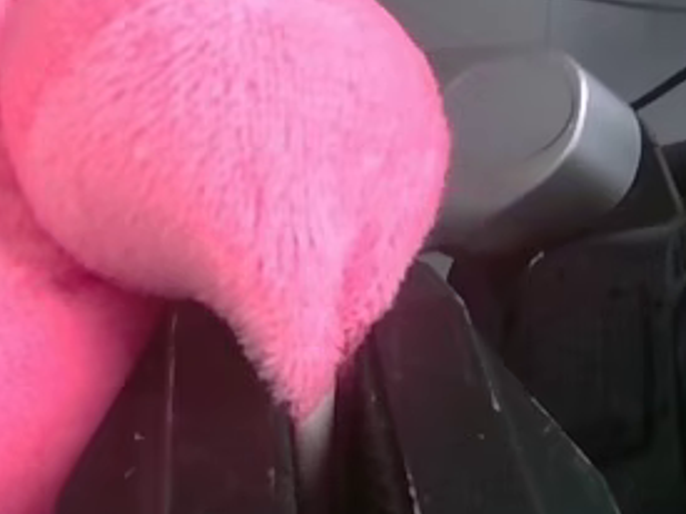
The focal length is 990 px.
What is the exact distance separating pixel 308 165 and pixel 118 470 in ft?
0.081

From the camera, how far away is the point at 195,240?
69 mm

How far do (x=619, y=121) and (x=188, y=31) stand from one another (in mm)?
322

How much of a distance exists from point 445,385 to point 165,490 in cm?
2.1

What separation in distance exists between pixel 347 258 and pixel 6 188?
0.028m

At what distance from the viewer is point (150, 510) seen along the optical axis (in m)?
0.061

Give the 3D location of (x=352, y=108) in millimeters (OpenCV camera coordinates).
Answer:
(1, -11, 71)

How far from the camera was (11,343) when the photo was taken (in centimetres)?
7.3

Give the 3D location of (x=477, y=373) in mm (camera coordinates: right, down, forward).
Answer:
(9, 8, 73)

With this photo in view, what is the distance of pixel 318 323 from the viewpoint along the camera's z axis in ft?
0.233

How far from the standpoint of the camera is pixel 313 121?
0.229ft

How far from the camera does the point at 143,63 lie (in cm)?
6.8

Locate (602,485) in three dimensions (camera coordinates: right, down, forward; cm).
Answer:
(1.7, 1.5, 7.1)

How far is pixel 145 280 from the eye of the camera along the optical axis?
0.244 feet

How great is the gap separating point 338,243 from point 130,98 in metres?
0.018

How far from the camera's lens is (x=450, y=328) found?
0.077m

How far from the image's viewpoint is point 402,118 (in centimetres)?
7.4
